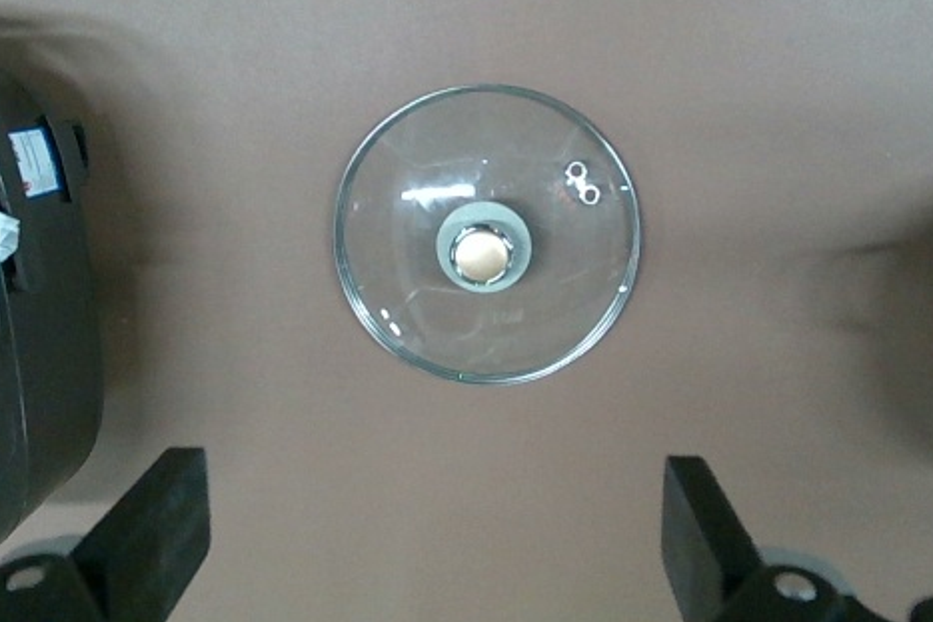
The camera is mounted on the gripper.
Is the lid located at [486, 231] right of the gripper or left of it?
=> Right!
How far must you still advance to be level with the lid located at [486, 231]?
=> 39.1cm or so.
